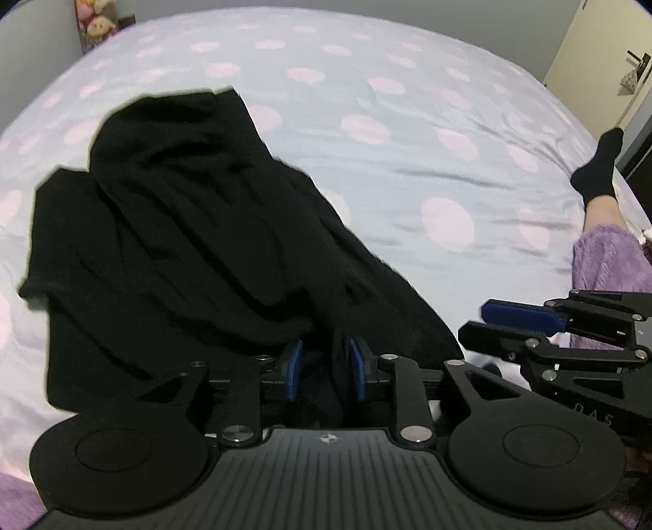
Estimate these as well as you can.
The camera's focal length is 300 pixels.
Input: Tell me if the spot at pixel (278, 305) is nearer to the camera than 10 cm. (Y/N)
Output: N
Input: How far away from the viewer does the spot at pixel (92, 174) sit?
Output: 23.7 cm, roughly.
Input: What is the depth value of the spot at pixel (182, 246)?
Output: I'd say 21.1 cm.
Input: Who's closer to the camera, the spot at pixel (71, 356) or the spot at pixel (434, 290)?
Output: Should be the spot at pixel (71, 356).
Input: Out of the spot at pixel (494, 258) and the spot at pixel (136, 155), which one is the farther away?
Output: The spot at pixel (494, 258), by depth.
